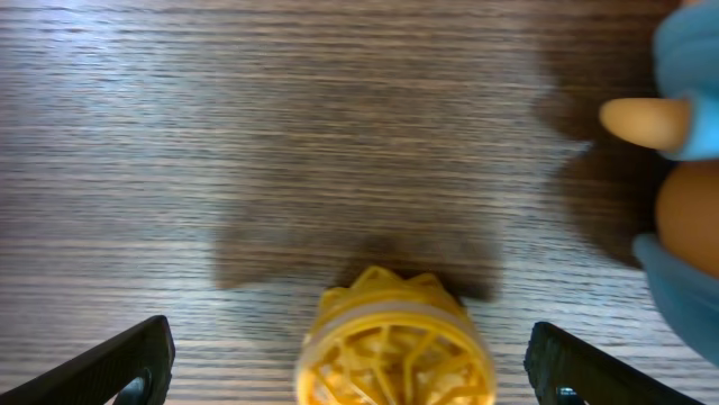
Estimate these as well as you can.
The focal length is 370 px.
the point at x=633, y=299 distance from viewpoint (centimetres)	10.7
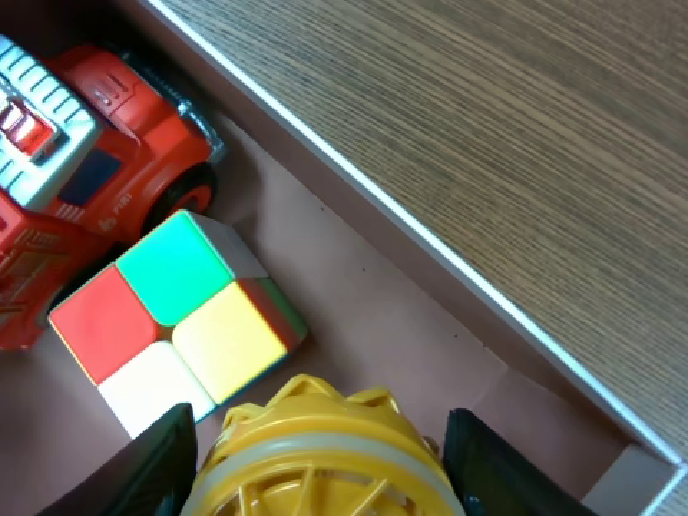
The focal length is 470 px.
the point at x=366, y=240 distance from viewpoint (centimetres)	17.0
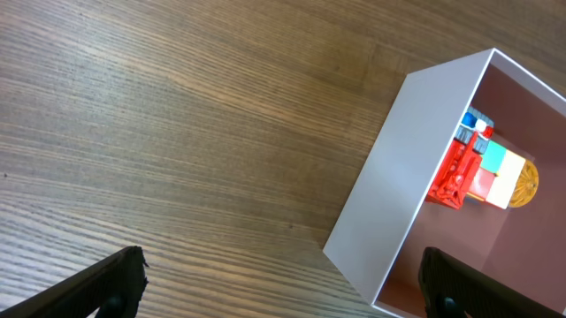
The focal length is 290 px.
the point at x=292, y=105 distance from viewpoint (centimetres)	25.5
